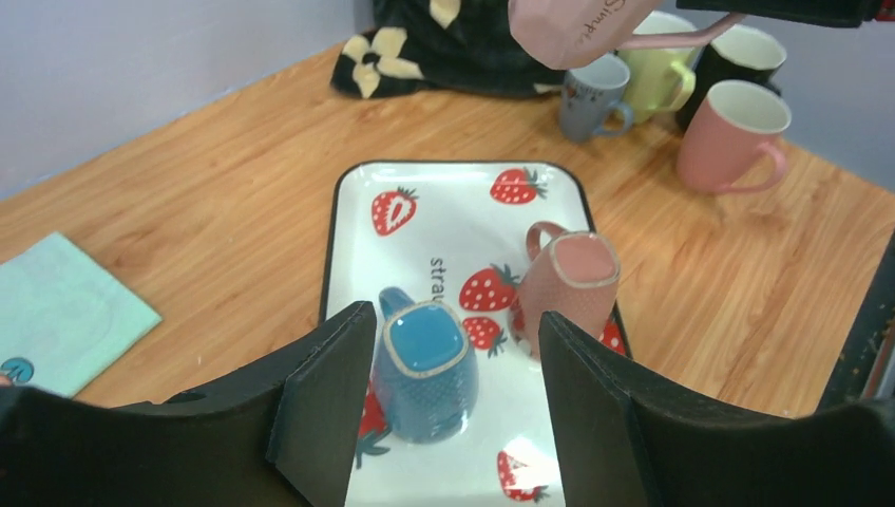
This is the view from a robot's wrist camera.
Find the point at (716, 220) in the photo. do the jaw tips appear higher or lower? Lower
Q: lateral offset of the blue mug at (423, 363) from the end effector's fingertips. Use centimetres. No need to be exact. Left: 2 cm
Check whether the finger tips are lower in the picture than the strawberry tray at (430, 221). Yes
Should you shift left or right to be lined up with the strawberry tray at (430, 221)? Left
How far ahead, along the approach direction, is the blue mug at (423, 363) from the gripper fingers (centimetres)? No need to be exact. 5 cm
